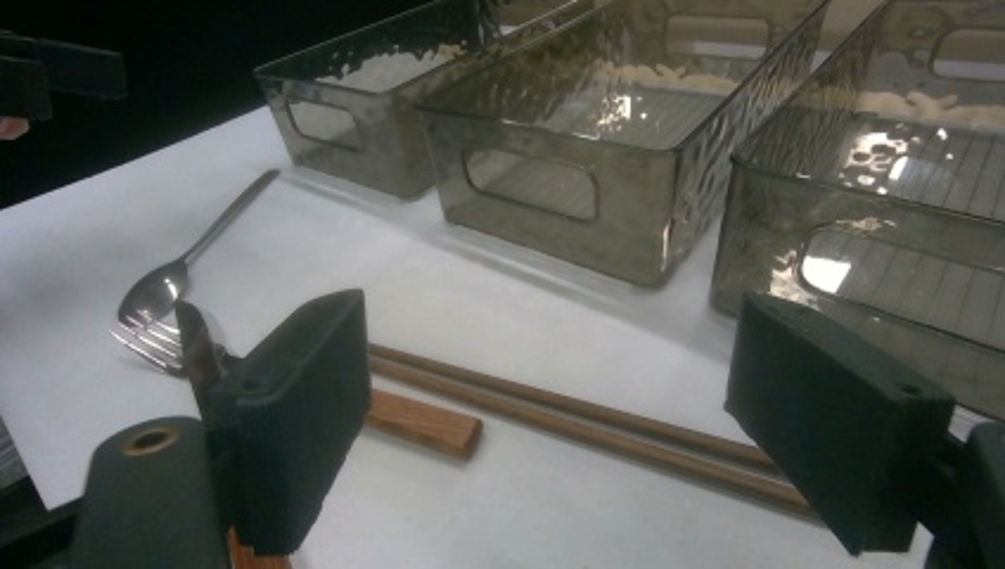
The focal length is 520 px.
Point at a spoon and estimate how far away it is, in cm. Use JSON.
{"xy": [155, 292], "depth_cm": 31.1}
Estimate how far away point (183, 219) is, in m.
0.379
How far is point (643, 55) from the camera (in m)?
0.454
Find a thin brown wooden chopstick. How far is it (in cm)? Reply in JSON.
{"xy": [733, 480], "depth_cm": 17.7}
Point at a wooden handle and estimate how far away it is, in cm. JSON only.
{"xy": [430, 425], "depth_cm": 20.2}
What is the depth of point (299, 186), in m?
0.398
